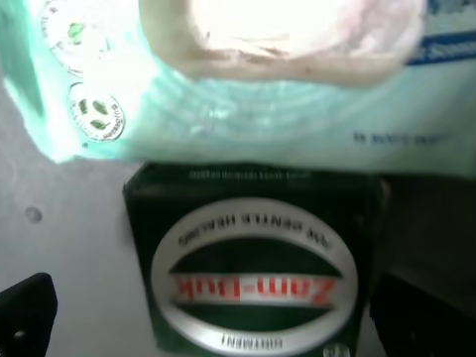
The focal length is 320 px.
Prompt: Rotate this image 180 degrees: would the pale green soft wipes packet at (240, 89) then appear higher than the silver oval label at (255, 263)?
Response: no

Prompt: Sorting the silver oval label at (255, 263) and the pale green soft wipes packet at (240, 89) by pixel row counted from the top, largest first, which ends up first in the list: the pale green soft wipes packet at (240, 89) or the silver oval label at (255, 263)?
Response: the silver oval label

